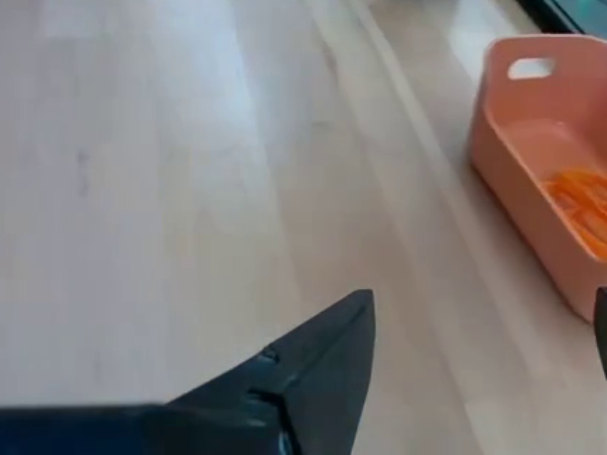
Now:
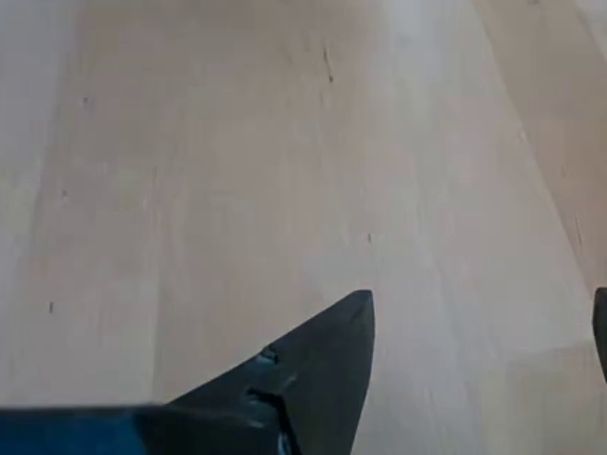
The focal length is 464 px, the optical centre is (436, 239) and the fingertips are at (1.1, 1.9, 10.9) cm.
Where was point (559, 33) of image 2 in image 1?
[339, 156]
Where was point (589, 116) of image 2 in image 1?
[356, 237]
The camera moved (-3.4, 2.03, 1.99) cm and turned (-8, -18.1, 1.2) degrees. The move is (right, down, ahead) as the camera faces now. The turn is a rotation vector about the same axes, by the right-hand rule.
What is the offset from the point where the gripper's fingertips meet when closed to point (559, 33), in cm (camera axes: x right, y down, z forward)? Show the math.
In image 1: (339, 156)
Lens distortion: small
Without the rotation = (339, 156) rotated by (8, 18.1, -1.2) degrees = (484, 89)
Disparity in x = 484 − 559 = -75 px
Pixels from centre = 484 − 436 = 48 px
Depth = (focal length × move right − pixels from centre × move ahead) ÷ disparity = (464 × (-3.4) − 48 × 1.99) ÷ (-75) = (-1577.6 − 95.52) ÷ (-75) = -1673.12 ÷ (-75) = 22.3 cm
Right of the camera = (x − centre x) × depth ÷ focal length = (559 − 436) × 22.3 ÷ 464 = 5.9 cm
Down from the camera = (y − centre y) × depth ÷ focal length = (33 − 239) × 22.3 ÷ 464 = -9.9 cm
Offset = (right, down, depth) − fingertips = (5.9, -9.9, 22.3) − (1.1, 1.9, 10.9) = (4.8, -11.8, 11.4) cm
Would closing now pinch that exact spot? no
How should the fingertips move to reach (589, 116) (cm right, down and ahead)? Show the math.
In image 1: (356, 237)
Lens distortion: small
Without the rotation = (356, 237) rotated by (8, 18.1, -1.2) degrees = (503, 171)
Disparity in x = 503 − 589 = -86 px
Pixels from centre = 503 − 436 = 67 px
Depth = (focal length × move right − pixels from centre × move ahead) ÷ disparity = (464 × (-3.4) − 67 × 1.99) ÷ (-86) = (-1577.6 − 133.33) ÷ (-86) = -1710.93 ÷ (-86) = 19.9 cm
Right of the camera = (x − centre x) × depth ÷ focal length = (589 − 436) × 19.9 ÷ 464 = 6.6 cm
Down from the camera = (y − centre y) × depth ÷ focal length = (116 − 239) × 19.9 ÷ 464 = -5.3 cm
Offset = (right, down, depth) − fingertips = (6.6, -5.3, 19.9) − (1.1, 1.9, 10.9) = (5.5, -7.2, 9.0) cm
Would closing now pinch that exact spot? no
